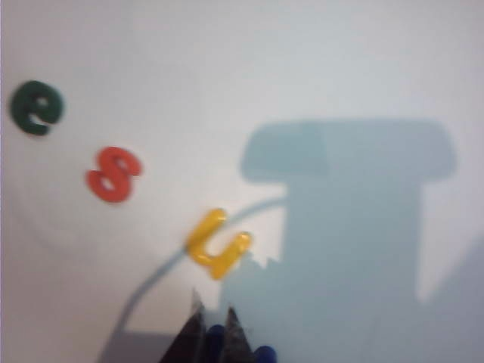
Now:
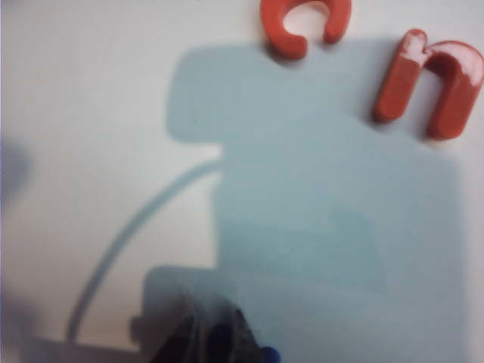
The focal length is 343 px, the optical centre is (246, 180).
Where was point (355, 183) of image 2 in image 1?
out of view
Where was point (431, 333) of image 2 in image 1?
out of view
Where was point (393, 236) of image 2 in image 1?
out of view
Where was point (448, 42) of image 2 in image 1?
out of view
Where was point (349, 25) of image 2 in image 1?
out of view
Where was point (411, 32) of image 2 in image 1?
out of view
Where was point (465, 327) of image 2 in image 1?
out of view
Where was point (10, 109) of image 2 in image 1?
out of view
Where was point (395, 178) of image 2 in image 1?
out of view
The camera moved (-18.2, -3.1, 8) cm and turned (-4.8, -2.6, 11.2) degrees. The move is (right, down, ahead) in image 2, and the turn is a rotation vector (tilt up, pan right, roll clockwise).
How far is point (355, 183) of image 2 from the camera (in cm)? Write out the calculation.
Same point in image 1: out of view, so can't triangulate
Estimated depth ≈ 9.6 cm
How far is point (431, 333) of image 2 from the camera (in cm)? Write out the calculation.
Same point in image 1: out of view, so can't triangulate
Estimated depth ≈ 9.5 cm
